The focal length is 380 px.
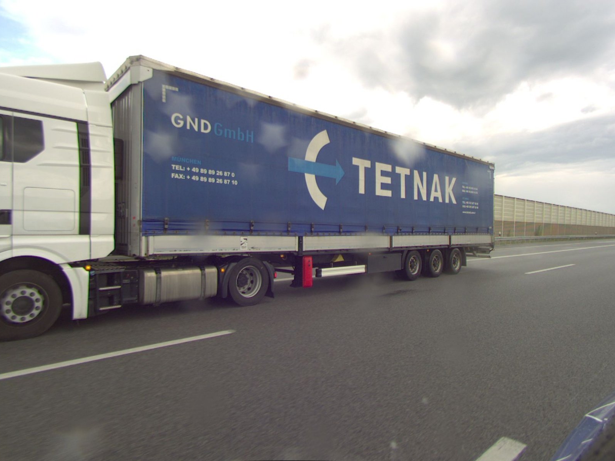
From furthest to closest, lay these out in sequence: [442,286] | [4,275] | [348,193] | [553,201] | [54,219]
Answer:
[553,201]
[442,286]
[348,193]
[54,219]
[4,275]

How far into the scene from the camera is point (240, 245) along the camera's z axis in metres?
7.10

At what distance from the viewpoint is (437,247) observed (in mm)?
12213

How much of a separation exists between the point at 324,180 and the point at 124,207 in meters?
4.36

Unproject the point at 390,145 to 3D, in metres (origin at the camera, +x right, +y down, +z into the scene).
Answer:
(2.25, -2.21, 10.40)

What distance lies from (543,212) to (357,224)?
197 feet

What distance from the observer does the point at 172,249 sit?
246 inches

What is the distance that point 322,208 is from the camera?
8.60m

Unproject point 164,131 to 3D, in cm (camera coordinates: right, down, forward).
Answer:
(-241, -161, 632)

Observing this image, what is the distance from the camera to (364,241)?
959 centimetres

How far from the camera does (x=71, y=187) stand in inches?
208

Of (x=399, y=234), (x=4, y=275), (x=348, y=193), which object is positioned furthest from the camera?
(x=399, y=234)

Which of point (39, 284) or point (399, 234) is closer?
point (39, 284)

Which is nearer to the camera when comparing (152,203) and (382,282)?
(152,203)

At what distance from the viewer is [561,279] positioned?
11546 mm

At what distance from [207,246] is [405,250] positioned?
6432 mm

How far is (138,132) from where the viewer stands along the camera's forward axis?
7.33 m

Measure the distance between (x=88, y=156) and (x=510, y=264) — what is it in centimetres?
1610

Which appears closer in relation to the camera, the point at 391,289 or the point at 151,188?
the point at 151,188

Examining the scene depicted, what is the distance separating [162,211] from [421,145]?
804 cm

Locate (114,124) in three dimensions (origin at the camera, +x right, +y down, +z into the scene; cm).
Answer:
(-295, -157, 570)

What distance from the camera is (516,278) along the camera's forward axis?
11.8 metres

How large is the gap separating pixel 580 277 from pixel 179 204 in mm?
12151
